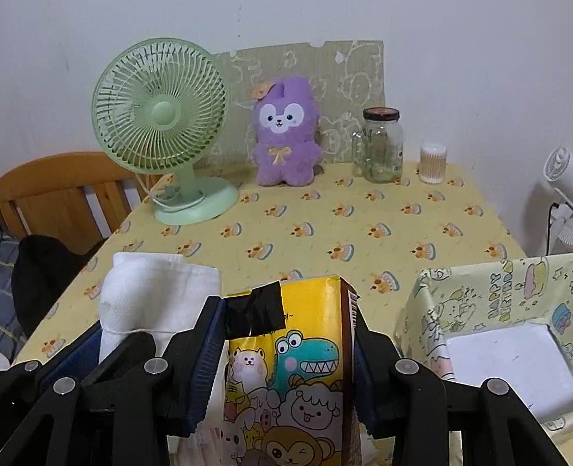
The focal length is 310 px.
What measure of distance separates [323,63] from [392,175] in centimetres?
27.6

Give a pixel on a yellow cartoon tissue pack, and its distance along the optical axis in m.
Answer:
(294, 388), 0.091 m

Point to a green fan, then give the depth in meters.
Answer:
(166, 123), 0.410 meters

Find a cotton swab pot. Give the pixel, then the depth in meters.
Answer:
(434, 161), 0.558 meters

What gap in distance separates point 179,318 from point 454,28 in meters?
0.728

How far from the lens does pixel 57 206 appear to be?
83.4cm

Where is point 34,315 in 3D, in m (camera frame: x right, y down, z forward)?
(-0.683, 0.228, 0.629)

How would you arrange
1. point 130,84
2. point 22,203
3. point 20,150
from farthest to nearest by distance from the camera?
point 22,203 → point 20,150 → point 130,84

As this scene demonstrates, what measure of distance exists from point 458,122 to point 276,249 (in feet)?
1.707

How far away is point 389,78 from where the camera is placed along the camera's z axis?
23.23 inches

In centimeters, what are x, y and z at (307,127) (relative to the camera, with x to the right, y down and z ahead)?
(4.1, -20.6, 58.9)

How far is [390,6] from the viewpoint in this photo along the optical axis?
500mm

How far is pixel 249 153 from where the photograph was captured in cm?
72.2

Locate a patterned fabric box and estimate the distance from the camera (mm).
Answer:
(523,337), 248 mm

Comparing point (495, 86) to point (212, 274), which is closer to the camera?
point (212, 274)

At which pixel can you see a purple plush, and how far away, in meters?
(283, 133), 0.585 meters

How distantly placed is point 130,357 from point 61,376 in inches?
1.25

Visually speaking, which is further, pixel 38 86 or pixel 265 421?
pixel 38 86

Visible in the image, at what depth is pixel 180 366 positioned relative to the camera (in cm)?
8.0

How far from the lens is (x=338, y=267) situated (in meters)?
0.406

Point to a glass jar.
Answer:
(378, 146)

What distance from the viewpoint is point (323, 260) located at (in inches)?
16.64

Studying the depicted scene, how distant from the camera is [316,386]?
88 millimetres
